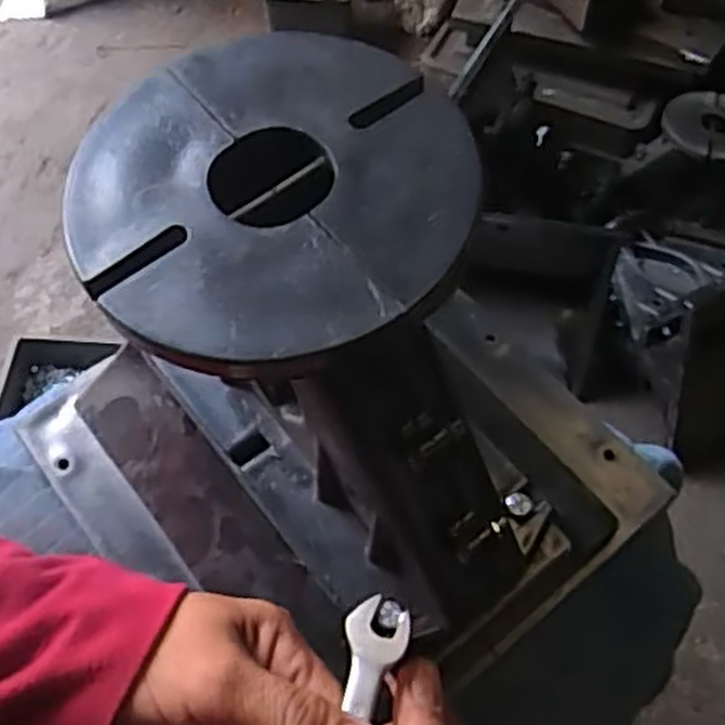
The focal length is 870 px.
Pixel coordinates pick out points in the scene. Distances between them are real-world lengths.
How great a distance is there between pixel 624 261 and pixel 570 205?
3.82 inches

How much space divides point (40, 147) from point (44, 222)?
0.133m

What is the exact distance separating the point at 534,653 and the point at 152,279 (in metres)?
0.250

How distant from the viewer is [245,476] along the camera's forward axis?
0.358 meters

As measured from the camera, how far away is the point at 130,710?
287 millimetres

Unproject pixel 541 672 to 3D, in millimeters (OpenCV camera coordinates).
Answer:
(79, 136, 381)

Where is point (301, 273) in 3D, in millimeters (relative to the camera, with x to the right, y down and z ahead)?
(-16, -24, 232)

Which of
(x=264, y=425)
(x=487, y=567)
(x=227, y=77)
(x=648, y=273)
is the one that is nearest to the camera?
(x=227, y=77)

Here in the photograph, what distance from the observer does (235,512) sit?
1.346 feet

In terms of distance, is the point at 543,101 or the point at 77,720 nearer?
the point at 77,720

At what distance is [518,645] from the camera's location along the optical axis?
0.382 metres

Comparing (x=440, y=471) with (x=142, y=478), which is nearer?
(x=440, y=471)

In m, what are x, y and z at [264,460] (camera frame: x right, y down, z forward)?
(-0.041, 0.041, 0.361)

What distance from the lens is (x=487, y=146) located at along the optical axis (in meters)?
1.004

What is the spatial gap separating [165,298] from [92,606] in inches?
5.07

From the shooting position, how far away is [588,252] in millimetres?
895

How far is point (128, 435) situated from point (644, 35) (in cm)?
99.2

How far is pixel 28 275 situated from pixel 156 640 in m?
0.904

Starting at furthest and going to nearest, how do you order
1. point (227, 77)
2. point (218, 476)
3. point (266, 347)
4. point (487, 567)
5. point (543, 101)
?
1. point (543, 101)
2. point (218, 476)
3. point (487, 567)
4. point (227, 77)
5. point (266, 347)

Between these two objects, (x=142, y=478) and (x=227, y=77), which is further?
(x=142, y=478)

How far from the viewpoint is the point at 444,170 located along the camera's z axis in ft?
0.804

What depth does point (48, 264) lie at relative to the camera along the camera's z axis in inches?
43.93

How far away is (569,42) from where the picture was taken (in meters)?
1.151
